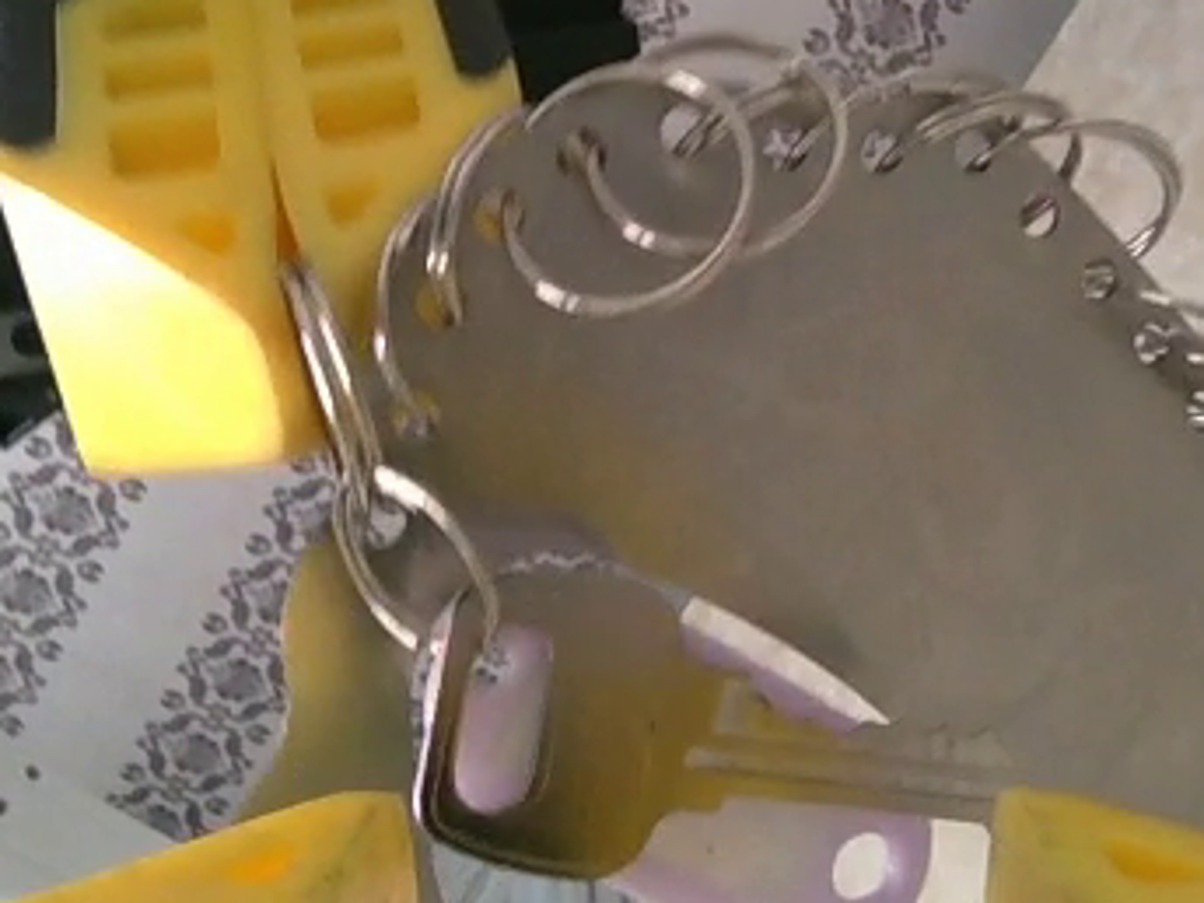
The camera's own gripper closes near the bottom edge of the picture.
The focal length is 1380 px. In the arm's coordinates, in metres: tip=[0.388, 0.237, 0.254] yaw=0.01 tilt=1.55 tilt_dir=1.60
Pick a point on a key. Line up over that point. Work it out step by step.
Key: pixel (649, 729)
Spot straight below the gripper: right of the image
Error right in the image ~ -0.015 m
Error up in the image ~ 0.028 m
Image right, in the arm's axes = (cos(yaw), sin(yaw)) = (cos(0.01), sin(0.01)) = (1.000, 0.010)
Image up, in the arm's axes = (-sin(yaw), cos(yaw)) = (-0.010, 1.000)
Move = error right * image right + error up * image up = -0.015 * (1.000, 0.010) + 0.028 * (-0.010, 1.000) = (-0.015, 0.028) m
Target = tip + move = (0.388, 0.237) + (-0.015, 0.028) = (0.373, 0.265) m
Distance to move = sqrt((-0.015)**2 + 0.028**2) = 0.032 m
Lined up before moving (within 0.02 m)? 0.032 >= 0.02, so no
